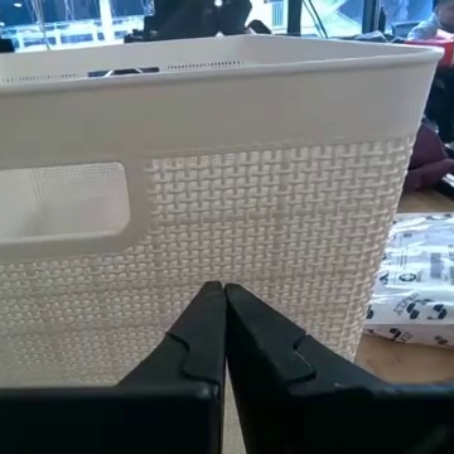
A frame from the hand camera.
Along the viewing direction, how far away is the white printed packet at (444, 302) in meters? Answer in JSON. Answer: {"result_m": 0.276}
What's the lateral misalignment of the white printed packet at (444, 302) relative to the jaws in meters? Answer in JSON. Positive means right. Answer: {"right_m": 0.159}
gripper cam: up or down to line up with the white printed packet at (444, 302)? Answer in JSON. Answer: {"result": "down"}
